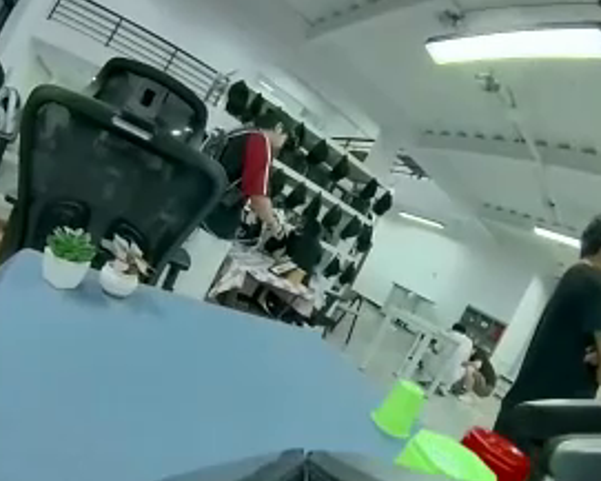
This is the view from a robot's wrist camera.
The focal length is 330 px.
Is it the spot at pixel (420,118) or the spot at pixel (127,224) that's closer to the camera?
Answer: Pretty sure it's the spot at pixel (127,224).
Distance between the spot at pixel (420,118) and the spot at pixel (231,78) please
Answer: Estimated: 2.31 m.
depth of the spot at pixel (231,78)
Answer: That's 2.40 m.
Tell me the distance from the camera to the spot at pixel (442,156).
Answer: Its depth is about 4.16 m.
What is the depth value of the spot at pixel (446,289)?
Answer: 4.87 m or so.
Less than 2 m between the lens and the spot at pixel (373,224)? (yes/no)
Answer: no
How far does the camera sit from the spot at pixel (333,284)?
Answer: 3.36 m.
Any idea how far the spot at pixel (333,284) is from the spot at pixel (442,156)?
Answer: Roughly 2.31 m.
